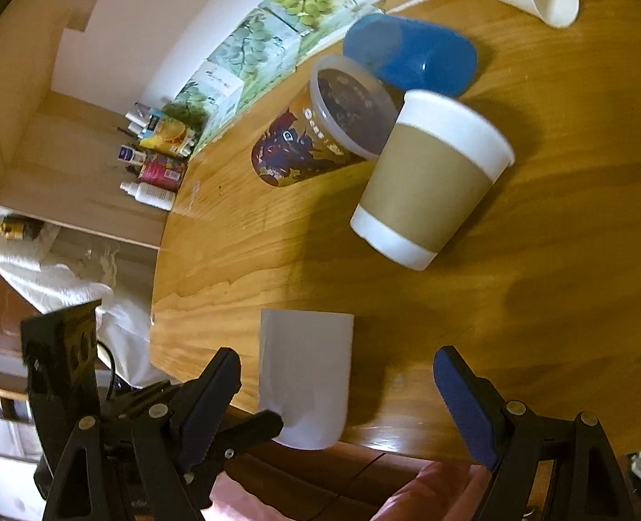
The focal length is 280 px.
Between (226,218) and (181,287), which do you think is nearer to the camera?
(226,218)

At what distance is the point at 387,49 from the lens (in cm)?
16.7

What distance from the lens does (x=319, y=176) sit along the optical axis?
9.97 inches

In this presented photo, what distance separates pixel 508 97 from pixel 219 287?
1.166 feet

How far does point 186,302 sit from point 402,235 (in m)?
0.374

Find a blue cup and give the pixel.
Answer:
(409, 54)

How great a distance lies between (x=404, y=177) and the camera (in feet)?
0.416

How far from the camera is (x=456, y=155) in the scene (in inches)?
4.35

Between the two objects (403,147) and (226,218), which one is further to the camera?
(226,218)

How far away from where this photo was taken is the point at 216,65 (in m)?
0.423

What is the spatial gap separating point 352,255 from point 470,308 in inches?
3.72

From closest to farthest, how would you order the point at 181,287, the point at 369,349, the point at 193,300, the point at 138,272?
1. the point at 369,349
2. the point at 193,300
3. the point at 181,287
4. the point at 138,272

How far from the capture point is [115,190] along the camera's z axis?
490 millimetres

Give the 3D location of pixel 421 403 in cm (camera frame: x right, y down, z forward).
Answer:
(6.1, 8.8, 15.0)

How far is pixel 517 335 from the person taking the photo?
12.3 centimetres

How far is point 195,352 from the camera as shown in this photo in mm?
354

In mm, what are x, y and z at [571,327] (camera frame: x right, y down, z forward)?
(132, 34, 102)

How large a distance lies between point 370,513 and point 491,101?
114.5 centimetres
